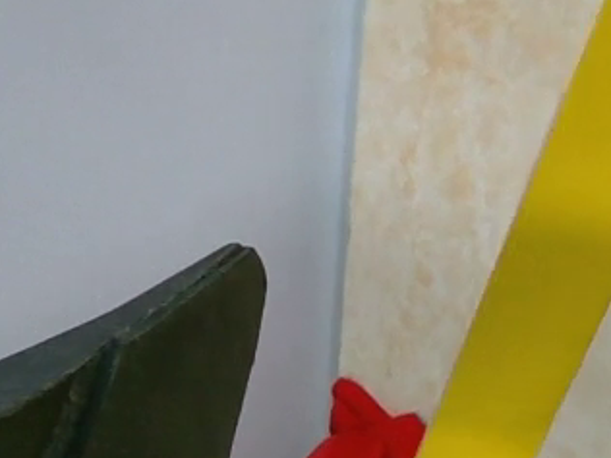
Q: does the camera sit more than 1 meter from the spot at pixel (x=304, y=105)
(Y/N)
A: N
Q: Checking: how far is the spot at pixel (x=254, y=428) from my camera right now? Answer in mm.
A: 681 millimeters
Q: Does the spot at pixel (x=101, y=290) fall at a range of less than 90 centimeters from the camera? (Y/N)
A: Y
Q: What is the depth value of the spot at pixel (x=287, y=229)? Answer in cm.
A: 65.8 centimeters
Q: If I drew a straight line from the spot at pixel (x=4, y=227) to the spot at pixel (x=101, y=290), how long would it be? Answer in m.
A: 0.074 meters
